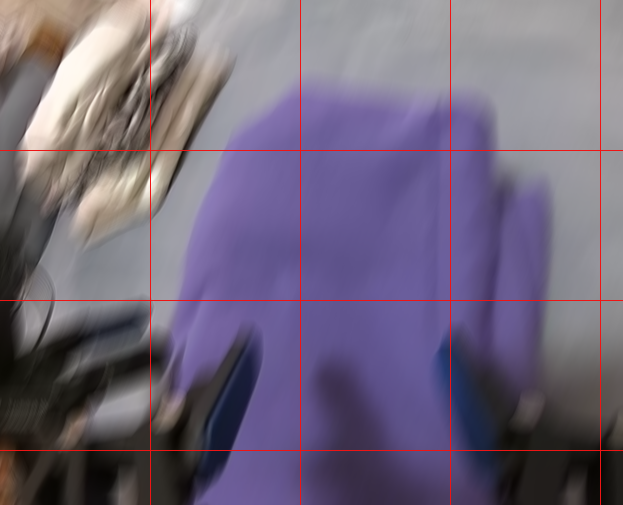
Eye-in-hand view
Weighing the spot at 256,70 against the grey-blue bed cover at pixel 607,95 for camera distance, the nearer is the grey-blue bed cover at pixel 607,95.
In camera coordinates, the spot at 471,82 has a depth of 26.2 centimeters.
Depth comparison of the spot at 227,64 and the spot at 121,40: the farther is the spot at 227,64.
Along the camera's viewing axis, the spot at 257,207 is 19.7 centimeters out.
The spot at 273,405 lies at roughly 15.8 centimeters from the camera.
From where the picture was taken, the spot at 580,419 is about 13.2 centimeters away.
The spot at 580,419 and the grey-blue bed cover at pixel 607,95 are 23.8 centimeters apart.
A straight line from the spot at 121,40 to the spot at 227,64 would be 19.5 centimeters long.
